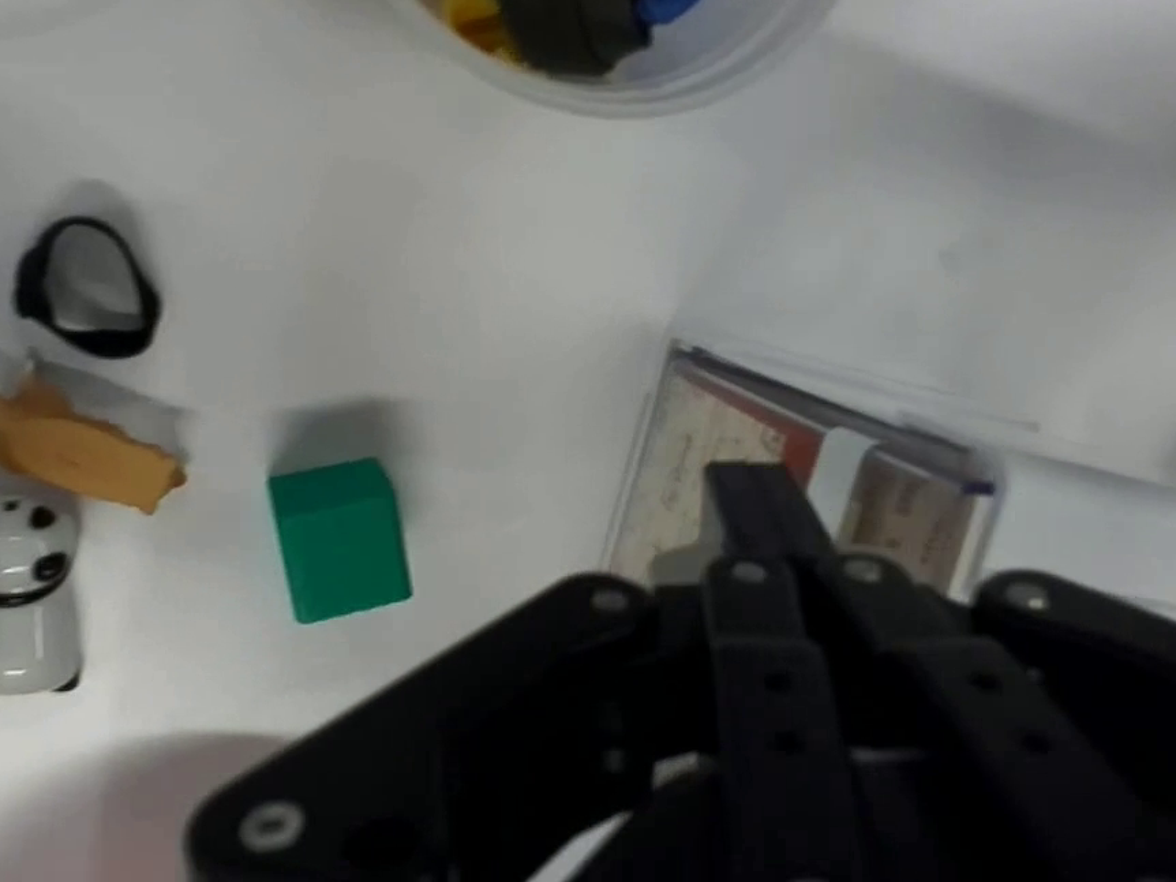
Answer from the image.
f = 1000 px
To grasp the green block at x=333, y=501, the gripper must open about 0.03 metres.
The z-distance from the camera to the panda figurine is 0.23 metres.
Along the camera's viewing axis, the green block at x=333, y=501 is 0.25 metres out.
